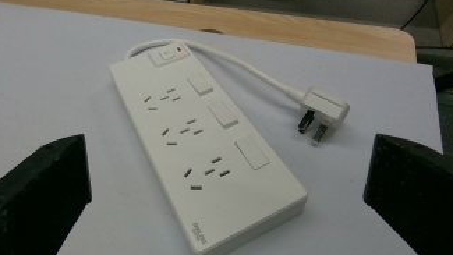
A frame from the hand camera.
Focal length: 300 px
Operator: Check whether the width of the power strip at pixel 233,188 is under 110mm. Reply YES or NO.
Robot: YES
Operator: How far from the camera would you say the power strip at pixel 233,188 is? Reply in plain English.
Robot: The camera is separated from the power strip at pixel 233,188 by 209mm.
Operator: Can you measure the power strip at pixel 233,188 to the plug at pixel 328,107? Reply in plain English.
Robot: Going straight from the power strip at pixel 233,188 to the plug at pixel 328,107 covers 102mm.
